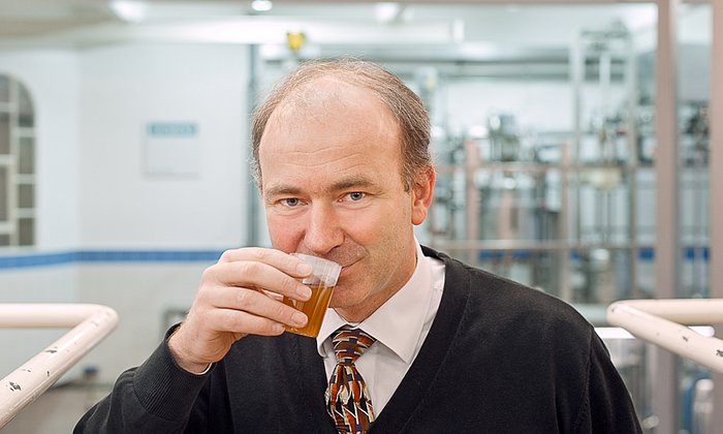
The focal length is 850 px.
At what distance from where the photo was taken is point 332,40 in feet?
17.2

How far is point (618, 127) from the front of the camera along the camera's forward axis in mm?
5152

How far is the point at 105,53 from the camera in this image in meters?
5.66

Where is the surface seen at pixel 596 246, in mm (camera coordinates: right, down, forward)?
(1341, 168, 4875)

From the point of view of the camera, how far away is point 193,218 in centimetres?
574

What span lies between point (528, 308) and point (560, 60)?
484cm

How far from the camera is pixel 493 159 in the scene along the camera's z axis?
16.8ft

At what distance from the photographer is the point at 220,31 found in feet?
16.4

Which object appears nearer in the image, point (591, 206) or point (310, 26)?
point (310, 26)

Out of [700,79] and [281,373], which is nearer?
[281,373]

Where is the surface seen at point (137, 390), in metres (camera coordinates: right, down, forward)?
(-0.31, 0.24, 1.19)

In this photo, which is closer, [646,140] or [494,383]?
[494,383]

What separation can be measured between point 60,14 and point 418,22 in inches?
89.2

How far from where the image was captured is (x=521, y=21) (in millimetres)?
5758

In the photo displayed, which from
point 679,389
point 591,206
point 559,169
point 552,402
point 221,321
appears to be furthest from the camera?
point 591,206

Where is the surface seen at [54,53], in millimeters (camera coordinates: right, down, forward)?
(-2041, -1087, 5676)

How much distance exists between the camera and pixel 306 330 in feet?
3.58

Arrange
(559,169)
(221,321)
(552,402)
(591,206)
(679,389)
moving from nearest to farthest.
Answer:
(221,321) → (552,402) → (679,389) → (559,169) → (591,206)

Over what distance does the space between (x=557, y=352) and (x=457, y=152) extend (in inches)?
148

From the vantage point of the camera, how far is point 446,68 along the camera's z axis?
5.61m

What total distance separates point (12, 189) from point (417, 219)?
4857 mm

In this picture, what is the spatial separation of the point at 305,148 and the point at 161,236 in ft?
15.5

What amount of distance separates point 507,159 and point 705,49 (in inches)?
71.3
